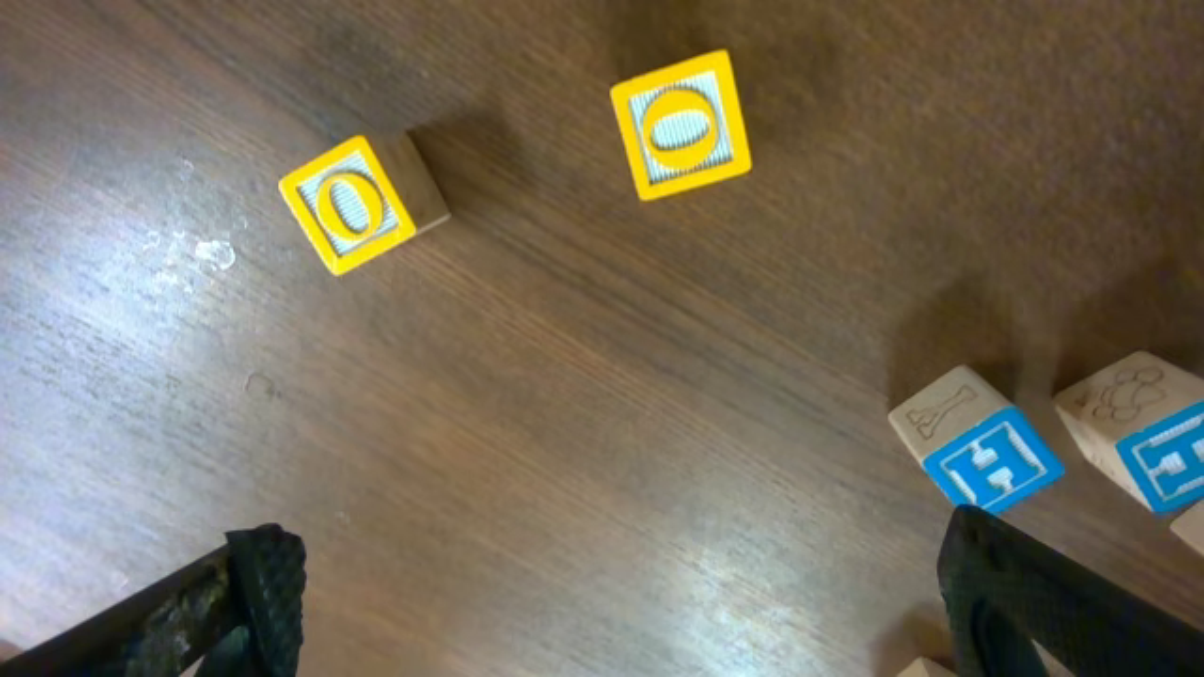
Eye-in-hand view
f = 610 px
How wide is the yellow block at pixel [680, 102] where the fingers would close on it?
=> Looks like 3 centimeters.
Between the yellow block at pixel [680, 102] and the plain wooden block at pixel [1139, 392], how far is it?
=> Just about 16 centimeters.
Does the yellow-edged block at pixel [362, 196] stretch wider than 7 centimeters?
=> no
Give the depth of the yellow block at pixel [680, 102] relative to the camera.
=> It's about 15 centimeters away.
